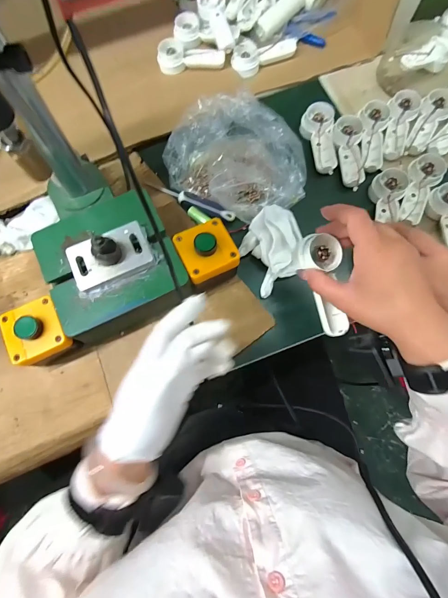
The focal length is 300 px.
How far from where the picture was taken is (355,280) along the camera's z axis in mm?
283

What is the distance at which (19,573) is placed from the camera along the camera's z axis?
0.242 metres

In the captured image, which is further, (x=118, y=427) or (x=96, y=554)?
(x=96, y=554)

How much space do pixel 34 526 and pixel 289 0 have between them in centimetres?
83.3

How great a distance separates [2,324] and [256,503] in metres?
0.340

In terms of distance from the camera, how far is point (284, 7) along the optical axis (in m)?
0.543

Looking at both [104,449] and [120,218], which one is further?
[120,218]

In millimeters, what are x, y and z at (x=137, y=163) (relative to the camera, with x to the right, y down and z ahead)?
(-138, -213, 473)

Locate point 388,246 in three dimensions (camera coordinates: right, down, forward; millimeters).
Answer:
(142, -44, 268)

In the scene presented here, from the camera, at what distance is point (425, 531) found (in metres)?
0.223

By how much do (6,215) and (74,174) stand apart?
0.163 metres

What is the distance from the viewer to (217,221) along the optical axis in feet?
1.284

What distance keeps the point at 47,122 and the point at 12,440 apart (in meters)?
0.379

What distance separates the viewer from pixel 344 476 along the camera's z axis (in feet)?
0.912

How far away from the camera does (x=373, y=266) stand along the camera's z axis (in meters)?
0.269

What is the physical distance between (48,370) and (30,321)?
0.081 m

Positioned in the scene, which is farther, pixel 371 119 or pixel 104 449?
pixel 371 119

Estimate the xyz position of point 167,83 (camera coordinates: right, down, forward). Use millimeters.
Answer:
(-96, -357, 508)

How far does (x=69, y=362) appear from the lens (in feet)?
1.245

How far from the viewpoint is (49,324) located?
1.134 feet

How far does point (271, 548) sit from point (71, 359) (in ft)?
1.015

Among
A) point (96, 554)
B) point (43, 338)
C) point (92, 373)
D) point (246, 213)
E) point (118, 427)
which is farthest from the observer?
point (246, 213)

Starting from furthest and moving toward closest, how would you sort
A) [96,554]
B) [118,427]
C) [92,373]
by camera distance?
[92,373]
[96,554]
[118,427]
